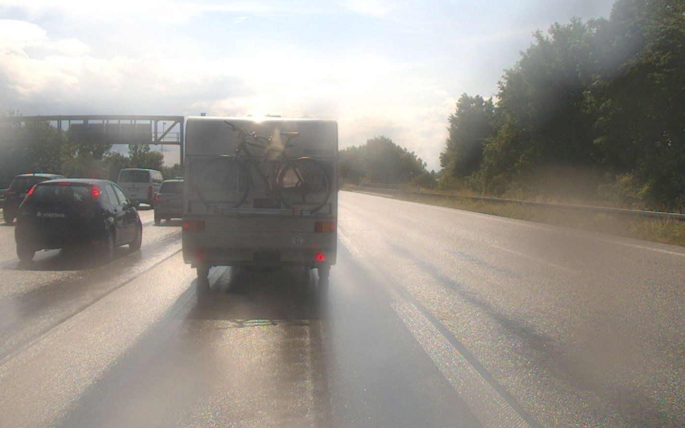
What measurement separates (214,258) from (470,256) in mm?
7225

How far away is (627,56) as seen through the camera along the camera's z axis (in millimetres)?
31256

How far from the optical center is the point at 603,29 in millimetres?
32124

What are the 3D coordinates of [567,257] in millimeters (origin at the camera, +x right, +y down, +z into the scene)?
(4654, 850, 16514)

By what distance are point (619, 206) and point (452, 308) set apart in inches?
983

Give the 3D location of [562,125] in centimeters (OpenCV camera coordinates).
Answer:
(1189, -454, 4267)

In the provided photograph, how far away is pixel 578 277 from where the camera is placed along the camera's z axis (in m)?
13.1

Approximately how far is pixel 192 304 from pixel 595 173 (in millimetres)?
30583

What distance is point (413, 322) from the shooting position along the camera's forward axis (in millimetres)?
8686

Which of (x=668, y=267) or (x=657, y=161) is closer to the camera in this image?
(x=668, y=267)

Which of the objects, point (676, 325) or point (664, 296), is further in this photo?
point (664, 296)

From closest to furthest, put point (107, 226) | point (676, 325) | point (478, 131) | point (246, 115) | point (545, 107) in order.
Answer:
point (676, 325) → point (246, 115) → point (107, 226) → point (545, 107) → point (478, 131)

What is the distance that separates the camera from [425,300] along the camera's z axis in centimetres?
1029

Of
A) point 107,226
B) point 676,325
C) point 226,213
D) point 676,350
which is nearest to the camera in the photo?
point 676,350

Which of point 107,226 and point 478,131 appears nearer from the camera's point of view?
point 107,226

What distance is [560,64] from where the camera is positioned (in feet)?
138

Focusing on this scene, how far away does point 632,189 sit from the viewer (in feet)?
105

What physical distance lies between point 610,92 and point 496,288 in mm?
22566

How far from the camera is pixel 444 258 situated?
16.0m

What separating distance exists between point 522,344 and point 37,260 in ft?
33.3

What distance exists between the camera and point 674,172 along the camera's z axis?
30.2 meters

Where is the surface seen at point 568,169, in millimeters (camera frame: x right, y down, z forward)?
(11813, -2247, 41491)

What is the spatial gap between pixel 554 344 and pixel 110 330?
14.4 feet
